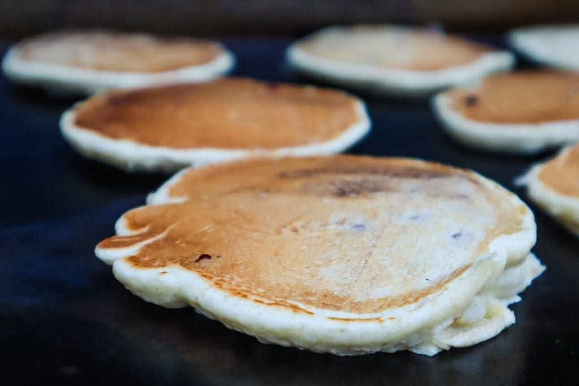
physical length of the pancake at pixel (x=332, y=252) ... 12 centimeters.
